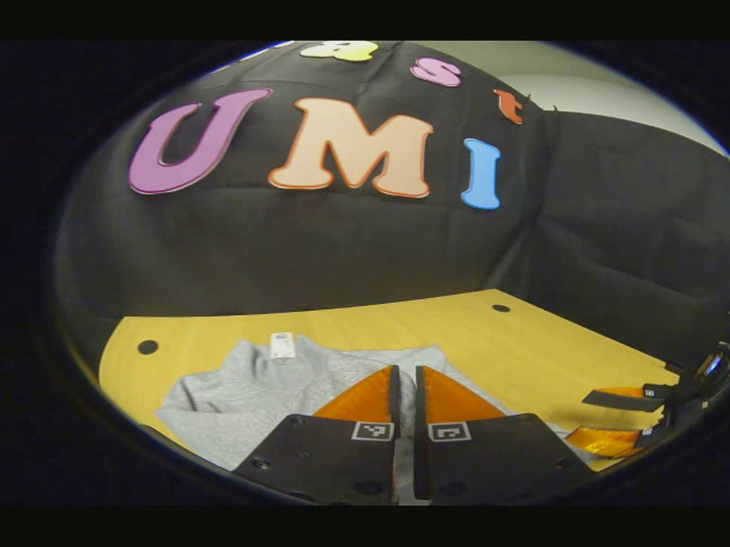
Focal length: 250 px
**Am I right that the spot at 232,289 is closer to the camera than the spot at 548,156, or not?
Options: No | Yes**
Yes

**How much is the distance from the spot at 548,156 to the spot at 404,327?
Options: 25.5 in | 37.3 in**
37.3 in

**i need the depth for the spot at 548,214
Options: 28.7 in | 51.1 in**
28.7 in

**What's the depth of the spot at 464,212 in this frame?
Options: 23.9 in | 13.6 in**
23.9 in

**When you look at this picture and think about how far things are from the camera, which would you say is nearer, the spot at 404,327 or the spot at 487,243?
Options: the spot at 487,243 | the spot at 404,327**
the spot at 404,327

**What's the camera depth reading for the spot at 442,137?
Options: 20.6 in | 29.9 in | 9.8 in | 14.2 in**
20.6 in

